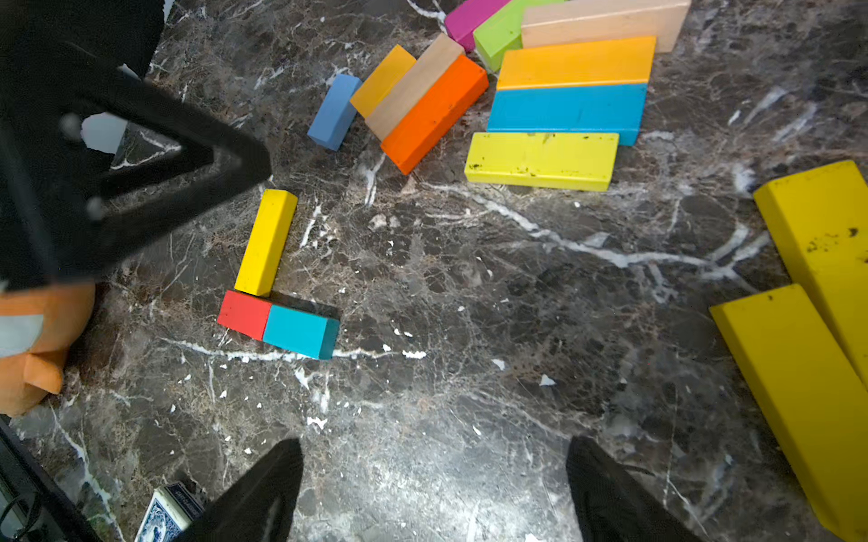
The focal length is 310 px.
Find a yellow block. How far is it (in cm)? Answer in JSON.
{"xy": [266, 242], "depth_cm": 26.8}
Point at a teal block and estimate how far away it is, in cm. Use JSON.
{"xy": [299, 330], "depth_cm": 23.4}
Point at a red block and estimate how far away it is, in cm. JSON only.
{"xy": [244, 313], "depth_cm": 26.1}
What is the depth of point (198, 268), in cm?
32.1
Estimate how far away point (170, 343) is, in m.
0.314
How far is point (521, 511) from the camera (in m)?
0.169
